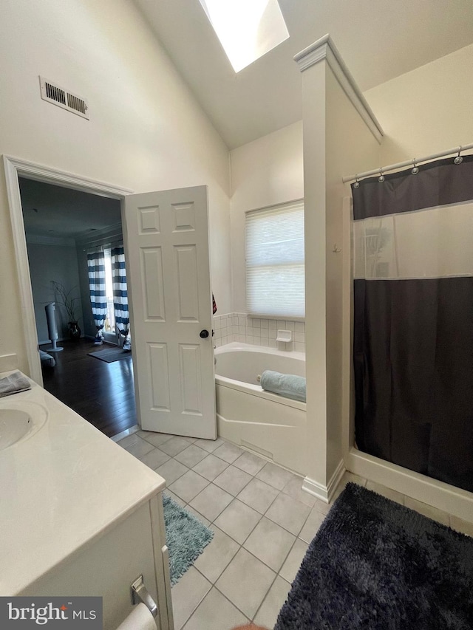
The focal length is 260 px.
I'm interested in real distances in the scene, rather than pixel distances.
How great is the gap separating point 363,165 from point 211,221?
5.16ft

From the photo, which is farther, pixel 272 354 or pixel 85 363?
pixel 85 363

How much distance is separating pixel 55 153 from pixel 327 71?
169 centimetres

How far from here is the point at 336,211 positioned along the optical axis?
4.89ft

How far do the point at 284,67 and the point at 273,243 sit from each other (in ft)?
4.68

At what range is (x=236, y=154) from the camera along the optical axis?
2.98 m

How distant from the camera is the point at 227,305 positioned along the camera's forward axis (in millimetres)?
3152

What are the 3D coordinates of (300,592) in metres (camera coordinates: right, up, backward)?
(0.27, -1.18, -1.08)

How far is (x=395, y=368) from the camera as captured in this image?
4.91 feet

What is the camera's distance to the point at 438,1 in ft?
4.99

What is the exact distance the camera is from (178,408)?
2.21 meters

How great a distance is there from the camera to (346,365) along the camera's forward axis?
66.9 inches

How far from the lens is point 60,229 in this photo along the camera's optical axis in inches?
211

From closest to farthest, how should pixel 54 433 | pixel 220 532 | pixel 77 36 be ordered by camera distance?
pixel 54 433
pixel 220 532
pixel 77 36

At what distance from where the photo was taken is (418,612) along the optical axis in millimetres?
1014

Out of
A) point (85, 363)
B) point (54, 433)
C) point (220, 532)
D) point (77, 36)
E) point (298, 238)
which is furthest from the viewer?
point (85, 363)

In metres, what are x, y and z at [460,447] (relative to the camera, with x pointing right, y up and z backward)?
(1.19, -0.71, -1.36)

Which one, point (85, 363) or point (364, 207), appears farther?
point (85, 363)

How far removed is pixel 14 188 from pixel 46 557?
1851 mm

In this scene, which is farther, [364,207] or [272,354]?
[272,354]

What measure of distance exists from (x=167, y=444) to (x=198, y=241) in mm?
1682

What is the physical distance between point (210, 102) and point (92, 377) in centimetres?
375

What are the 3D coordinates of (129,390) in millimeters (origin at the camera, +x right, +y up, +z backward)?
(-1370, -967, -3279)
